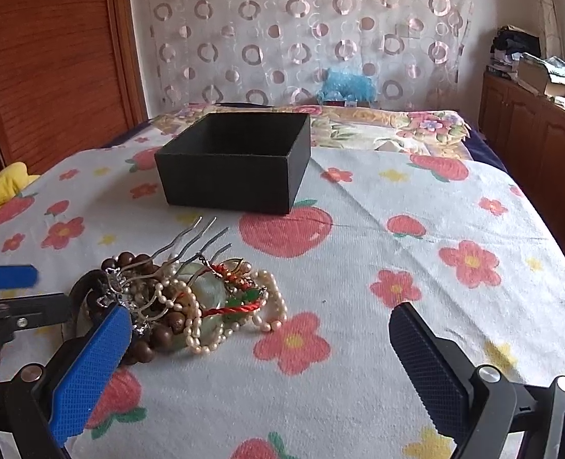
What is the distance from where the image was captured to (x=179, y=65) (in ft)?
6.53

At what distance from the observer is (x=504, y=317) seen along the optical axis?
175 millimetres

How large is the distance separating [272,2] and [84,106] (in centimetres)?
138.8

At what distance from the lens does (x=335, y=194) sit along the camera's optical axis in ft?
1.01

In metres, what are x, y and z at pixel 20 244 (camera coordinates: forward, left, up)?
(0.258, 0.280, -0.020)

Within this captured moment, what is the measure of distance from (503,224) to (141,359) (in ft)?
1.04

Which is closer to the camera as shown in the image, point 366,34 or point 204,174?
point 204,174

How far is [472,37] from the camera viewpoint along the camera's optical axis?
1539 millimetres

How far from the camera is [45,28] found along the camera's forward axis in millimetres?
685

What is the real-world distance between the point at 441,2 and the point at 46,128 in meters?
2.21

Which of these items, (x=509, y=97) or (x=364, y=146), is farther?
(x=509, y=97)

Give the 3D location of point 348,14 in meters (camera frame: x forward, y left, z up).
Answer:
(1.656, -0.444, 1.353)

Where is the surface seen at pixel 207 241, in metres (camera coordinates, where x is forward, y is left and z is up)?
(0.257, 0.062, -0.010)

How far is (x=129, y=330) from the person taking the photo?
4.05 inches

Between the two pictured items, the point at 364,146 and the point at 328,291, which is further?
the point at 364,146

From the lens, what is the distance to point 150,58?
1962 millimetres

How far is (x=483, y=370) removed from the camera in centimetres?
6.5

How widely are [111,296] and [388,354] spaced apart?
17.2 cm

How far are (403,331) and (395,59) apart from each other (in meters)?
2.13

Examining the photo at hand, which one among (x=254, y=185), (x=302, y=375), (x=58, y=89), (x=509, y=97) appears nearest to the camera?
(x=302, y=375)

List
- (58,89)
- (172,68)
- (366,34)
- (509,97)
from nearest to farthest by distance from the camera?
(58,89), (509,97), (366,34), (172,68)

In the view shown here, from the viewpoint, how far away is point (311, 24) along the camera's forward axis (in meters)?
1.73

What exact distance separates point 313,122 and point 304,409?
1.27 m
